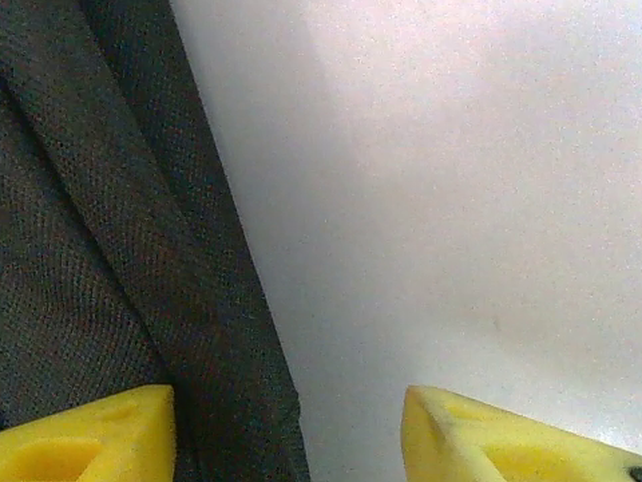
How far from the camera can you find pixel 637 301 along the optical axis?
0.321 feet

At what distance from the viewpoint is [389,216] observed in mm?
110

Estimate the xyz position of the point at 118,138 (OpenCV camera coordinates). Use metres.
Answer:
(-0.037, -0.018, 0.092)

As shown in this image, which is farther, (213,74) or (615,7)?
(213,74)

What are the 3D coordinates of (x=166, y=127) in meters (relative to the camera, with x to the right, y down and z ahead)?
(-0.030, -0.022, 0.098)

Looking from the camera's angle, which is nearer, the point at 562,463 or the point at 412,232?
the point at 562,463

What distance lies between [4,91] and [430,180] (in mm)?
81

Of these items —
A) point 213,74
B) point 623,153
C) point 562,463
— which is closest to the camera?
point 562,463

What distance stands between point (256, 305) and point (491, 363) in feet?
0.16

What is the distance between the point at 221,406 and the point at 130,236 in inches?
1.39

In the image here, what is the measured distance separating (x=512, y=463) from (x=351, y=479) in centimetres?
6.7

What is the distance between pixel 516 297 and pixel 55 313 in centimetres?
8.9

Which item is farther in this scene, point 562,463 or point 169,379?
point 169,379

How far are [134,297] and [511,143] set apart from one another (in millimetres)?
75

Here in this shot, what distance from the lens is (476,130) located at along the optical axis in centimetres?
9.9

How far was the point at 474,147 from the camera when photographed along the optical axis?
3.95 inches

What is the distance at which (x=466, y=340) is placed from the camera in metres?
0.11

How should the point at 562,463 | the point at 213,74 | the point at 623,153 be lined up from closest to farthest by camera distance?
the point at 562,463 < the point at 623,153 < the point at 213,74

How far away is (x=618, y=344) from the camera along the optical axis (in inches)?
3.98

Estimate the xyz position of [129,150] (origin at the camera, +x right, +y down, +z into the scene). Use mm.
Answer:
(-35, -16, 92)

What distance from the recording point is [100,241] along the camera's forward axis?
9.4cm

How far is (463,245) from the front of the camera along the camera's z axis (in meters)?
0.11

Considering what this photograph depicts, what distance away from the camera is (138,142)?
9.4 centimetres
